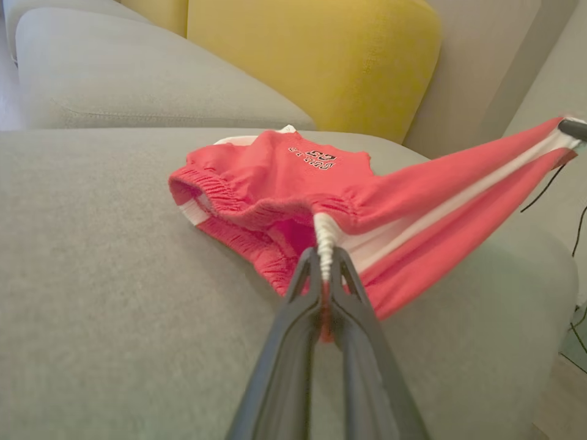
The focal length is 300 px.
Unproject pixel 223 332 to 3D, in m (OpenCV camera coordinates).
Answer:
(-0.039, 0.063, 0.168)

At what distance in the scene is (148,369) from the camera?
0.14 metres

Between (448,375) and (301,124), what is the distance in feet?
2.20

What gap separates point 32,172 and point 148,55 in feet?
2.14

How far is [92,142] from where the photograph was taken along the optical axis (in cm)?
31.3

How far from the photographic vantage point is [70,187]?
23.8 cm

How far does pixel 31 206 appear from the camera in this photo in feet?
0.69

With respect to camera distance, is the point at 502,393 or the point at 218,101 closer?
the point at 502,393

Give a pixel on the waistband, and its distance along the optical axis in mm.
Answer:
(226, 198), 196 mm

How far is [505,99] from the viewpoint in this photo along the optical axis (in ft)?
2.65

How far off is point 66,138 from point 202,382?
0.939ft

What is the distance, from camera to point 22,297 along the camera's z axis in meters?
0.16

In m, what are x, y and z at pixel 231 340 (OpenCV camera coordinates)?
(-0.034, 0.067, 0.166)

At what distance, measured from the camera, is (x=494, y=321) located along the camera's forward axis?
0.802ft

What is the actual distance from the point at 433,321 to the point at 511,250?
0.22 meters

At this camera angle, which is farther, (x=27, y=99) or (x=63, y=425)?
(x=27, y=99)

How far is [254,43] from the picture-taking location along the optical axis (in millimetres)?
1030

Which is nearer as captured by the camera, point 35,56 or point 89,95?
point 89,95
